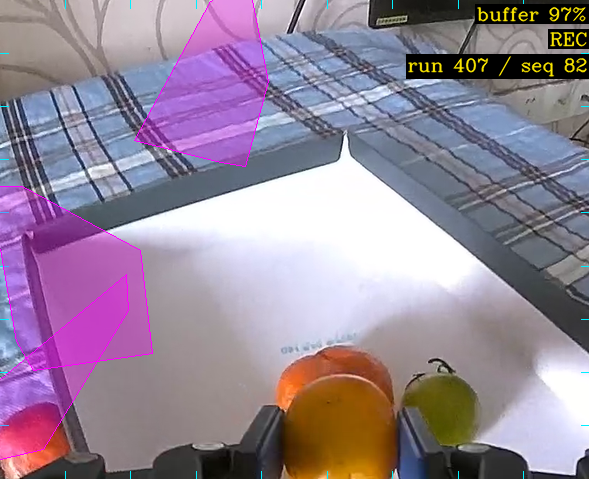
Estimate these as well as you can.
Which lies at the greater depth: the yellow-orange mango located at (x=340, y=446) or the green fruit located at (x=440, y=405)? The green fruit lies farther out.
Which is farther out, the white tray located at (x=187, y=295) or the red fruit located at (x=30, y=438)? It's the white tray.
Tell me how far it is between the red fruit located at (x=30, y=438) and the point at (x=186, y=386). The distance is about 6.7cm.
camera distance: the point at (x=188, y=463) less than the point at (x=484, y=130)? Yes.
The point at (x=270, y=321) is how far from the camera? 24.8cm, roughly.
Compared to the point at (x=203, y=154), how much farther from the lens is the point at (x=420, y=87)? The point at (x=420, y=87) is 7.2cm farther back.
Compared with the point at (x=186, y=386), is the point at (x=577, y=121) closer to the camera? No.
